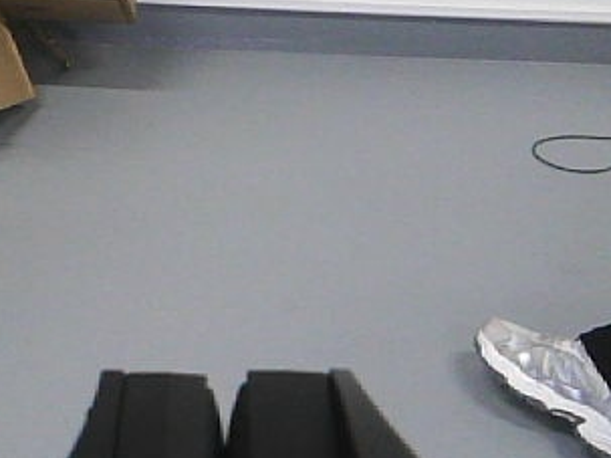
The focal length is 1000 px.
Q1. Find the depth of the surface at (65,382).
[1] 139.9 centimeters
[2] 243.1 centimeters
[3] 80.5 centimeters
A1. 1

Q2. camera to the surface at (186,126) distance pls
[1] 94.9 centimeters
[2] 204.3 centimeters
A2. 2

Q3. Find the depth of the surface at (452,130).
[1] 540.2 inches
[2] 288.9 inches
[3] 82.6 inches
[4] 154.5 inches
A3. 3

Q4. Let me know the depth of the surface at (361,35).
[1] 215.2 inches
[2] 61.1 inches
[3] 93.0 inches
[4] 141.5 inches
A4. 3

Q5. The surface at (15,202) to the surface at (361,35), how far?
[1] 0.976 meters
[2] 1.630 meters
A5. 1

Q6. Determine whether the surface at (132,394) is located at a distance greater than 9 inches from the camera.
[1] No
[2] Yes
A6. 1

